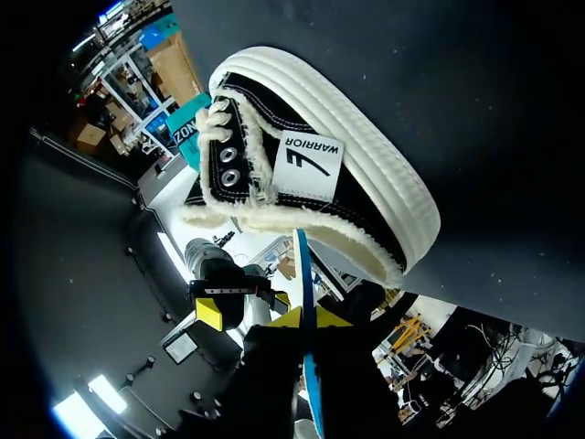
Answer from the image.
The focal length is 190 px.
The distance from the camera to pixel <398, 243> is 104 millimeters.
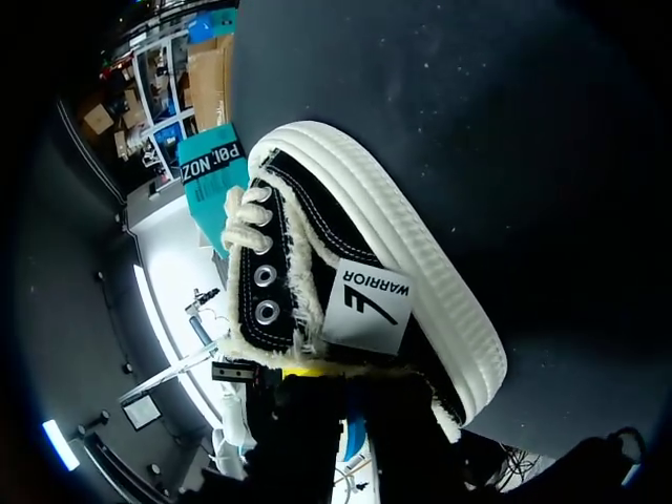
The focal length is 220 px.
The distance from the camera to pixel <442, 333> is 90 millimeters.
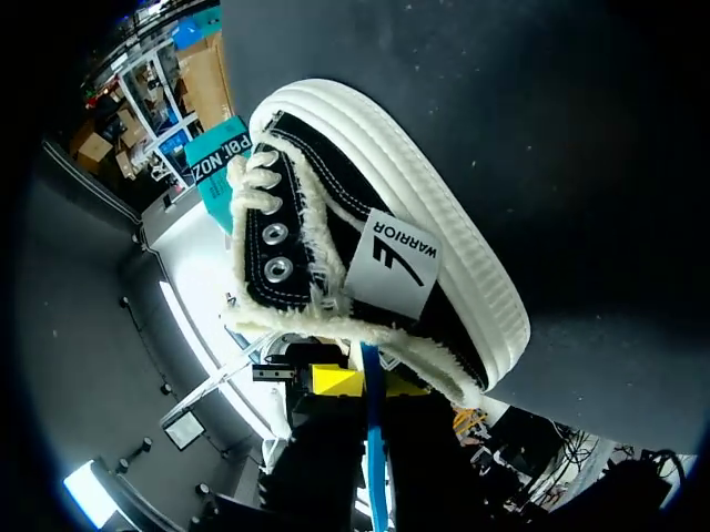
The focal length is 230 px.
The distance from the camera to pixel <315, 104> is 98 millimeters.
